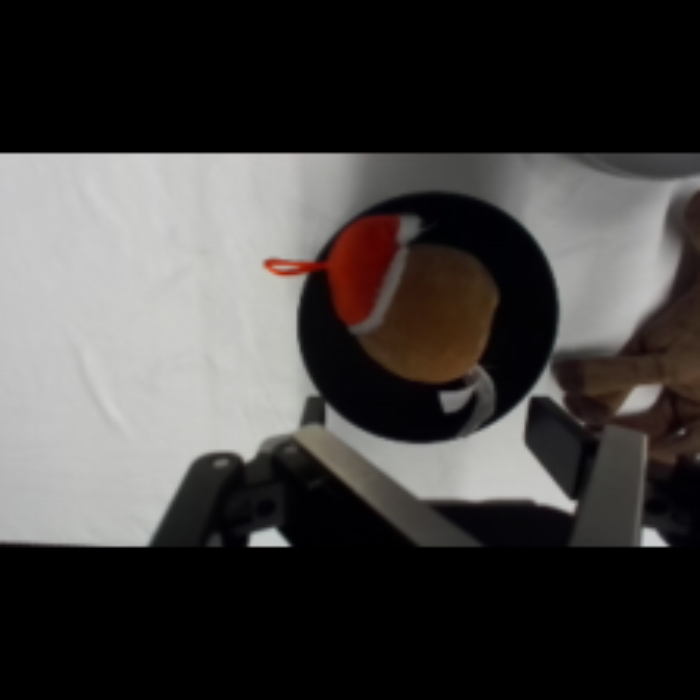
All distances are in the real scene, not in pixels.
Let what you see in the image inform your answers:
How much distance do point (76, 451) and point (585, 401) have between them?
473 millimetres

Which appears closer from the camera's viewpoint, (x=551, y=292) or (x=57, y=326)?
(x=551, y=292)

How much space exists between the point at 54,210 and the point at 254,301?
171mm

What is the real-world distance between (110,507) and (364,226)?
1.257 feet

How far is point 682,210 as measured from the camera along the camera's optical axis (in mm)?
286

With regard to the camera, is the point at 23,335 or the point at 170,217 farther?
the point at 23,335

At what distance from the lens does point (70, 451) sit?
37.1 cm

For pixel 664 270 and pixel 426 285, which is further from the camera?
pixel 664 270

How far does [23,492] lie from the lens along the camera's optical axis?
38.8 centimetres

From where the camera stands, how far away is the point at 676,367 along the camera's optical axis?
281 mm

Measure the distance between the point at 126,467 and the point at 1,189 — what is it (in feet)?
0.85

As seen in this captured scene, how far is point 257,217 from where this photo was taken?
0.976 feet

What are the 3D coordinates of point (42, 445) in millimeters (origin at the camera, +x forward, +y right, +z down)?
(370, -302, 89)

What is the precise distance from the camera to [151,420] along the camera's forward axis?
0.36 metres

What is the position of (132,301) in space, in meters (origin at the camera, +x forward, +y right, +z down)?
(0.322, -0.186, -0.046)

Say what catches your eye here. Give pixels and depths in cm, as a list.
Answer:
- round orange-brown potato [429, 317]: 22.6 cm
- matte black bowl [523, 282]: 26.2 cm

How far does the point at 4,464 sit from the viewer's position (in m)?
0.38

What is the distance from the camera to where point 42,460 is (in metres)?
0.38
